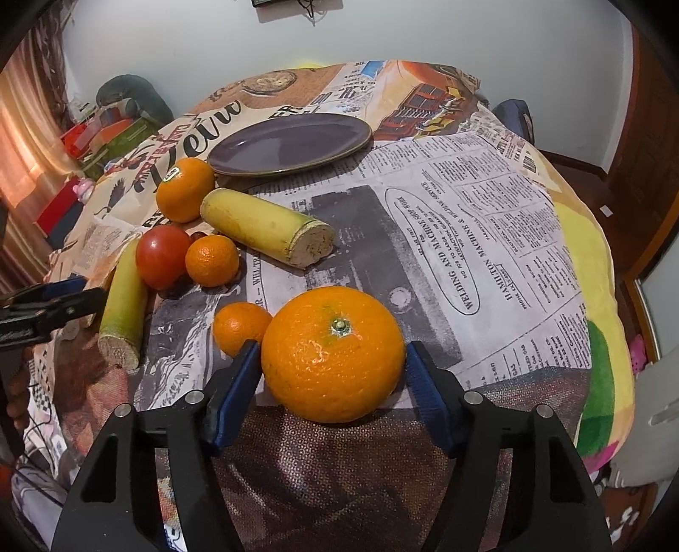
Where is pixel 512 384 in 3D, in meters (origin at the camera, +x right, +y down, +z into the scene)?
(0.096, 0.055, 0.108)

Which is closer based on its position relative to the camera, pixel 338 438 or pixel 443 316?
pixel 338 438

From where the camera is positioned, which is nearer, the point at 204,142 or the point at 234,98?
the point at 204,142

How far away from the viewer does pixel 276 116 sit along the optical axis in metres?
0.37

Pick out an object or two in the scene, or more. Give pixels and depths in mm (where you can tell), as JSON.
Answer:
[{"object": "yellow-green cushion", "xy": [594, 297]}, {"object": "newspaper-print cloth", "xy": [488, 254], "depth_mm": 156}, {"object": "purple plate", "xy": [293, 142], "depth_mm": 290}, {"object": "small mandarin", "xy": [237, 325], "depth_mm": 123}, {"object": "tomato", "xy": [163, 254], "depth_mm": 150}]

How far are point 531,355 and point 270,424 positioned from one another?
144mm

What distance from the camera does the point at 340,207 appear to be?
8.15 inches

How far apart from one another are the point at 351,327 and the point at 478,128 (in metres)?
0.33

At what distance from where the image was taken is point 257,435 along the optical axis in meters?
0.10

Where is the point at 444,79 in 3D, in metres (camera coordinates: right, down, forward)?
(0.227, -0.406, 0.375)

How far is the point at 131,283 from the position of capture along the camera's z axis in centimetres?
14.9

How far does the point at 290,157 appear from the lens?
264mm

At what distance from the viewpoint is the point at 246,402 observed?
8.6 cm

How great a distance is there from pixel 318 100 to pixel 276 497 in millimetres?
539

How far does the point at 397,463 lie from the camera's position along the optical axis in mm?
94

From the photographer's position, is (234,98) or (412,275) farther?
(234,98)

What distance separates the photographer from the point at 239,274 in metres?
0.17

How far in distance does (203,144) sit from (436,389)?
1.496 feet
